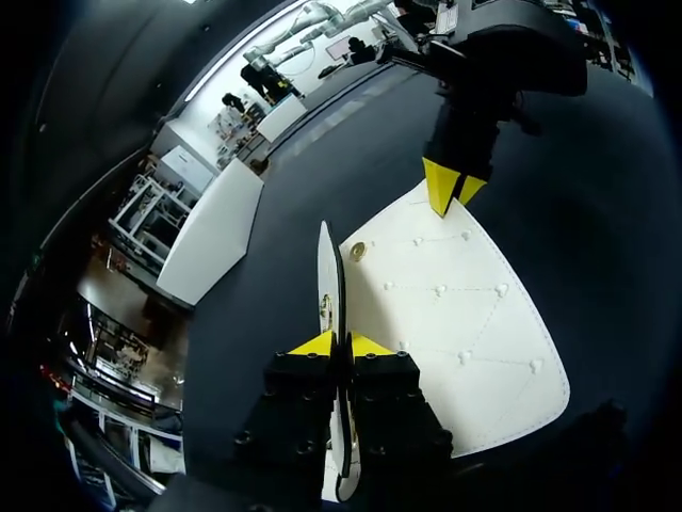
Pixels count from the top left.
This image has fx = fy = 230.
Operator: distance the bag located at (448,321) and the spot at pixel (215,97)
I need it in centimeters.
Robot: 629.7 cm
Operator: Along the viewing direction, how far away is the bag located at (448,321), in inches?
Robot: 4.8 in
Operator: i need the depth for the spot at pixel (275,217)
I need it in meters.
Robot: 0.502 m
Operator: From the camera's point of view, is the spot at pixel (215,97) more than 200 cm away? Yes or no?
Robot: Yes
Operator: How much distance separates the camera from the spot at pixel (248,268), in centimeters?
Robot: 44.7 cm
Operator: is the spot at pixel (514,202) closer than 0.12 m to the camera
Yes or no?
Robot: No
